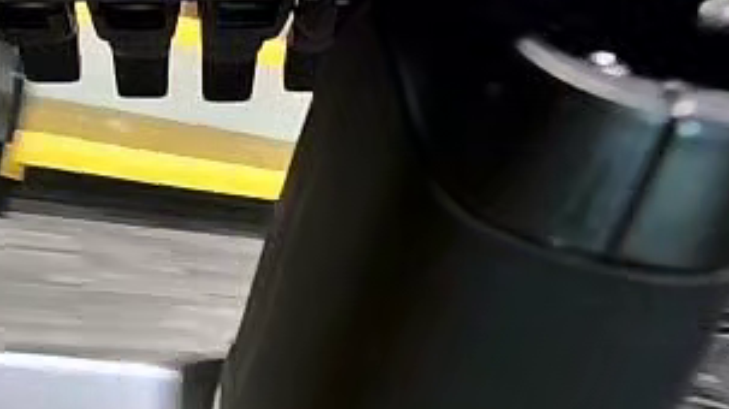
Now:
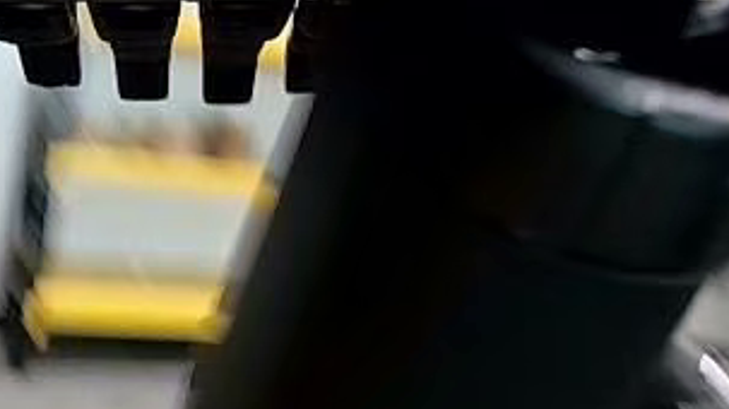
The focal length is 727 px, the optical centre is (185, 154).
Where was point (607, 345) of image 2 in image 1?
on the gripper
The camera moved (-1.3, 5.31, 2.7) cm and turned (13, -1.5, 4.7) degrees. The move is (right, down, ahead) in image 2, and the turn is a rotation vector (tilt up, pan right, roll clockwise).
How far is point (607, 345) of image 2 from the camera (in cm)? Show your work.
Same point in image 1: it moves with the camera, so can't triangulate
Depth ≈ 6.6 cm
